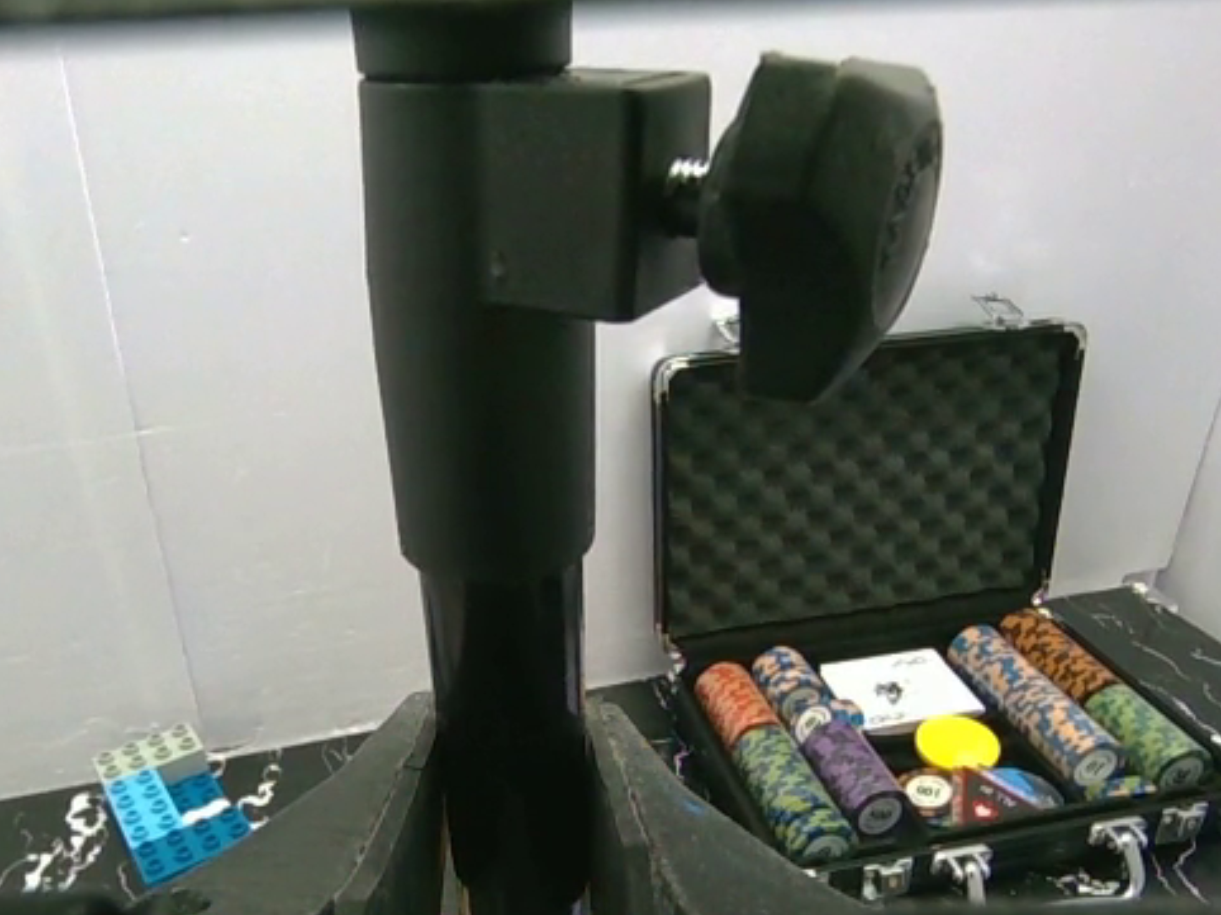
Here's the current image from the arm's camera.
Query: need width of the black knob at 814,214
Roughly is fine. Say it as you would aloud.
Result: Two centimetres.
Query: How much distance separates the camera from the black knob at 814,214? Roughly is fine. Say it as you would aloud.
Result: Eight centimetres.
